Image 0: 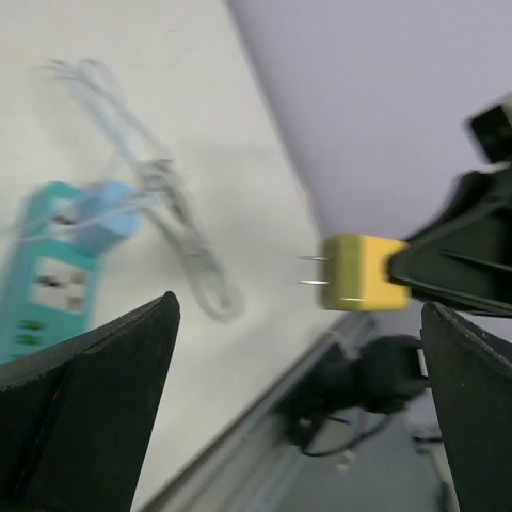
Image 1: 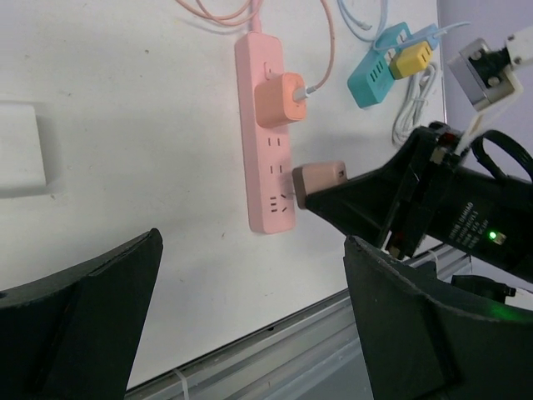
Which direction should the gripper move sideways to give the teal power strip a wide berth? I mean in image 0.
Right.
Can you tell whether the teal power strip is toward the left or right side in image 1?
Right.
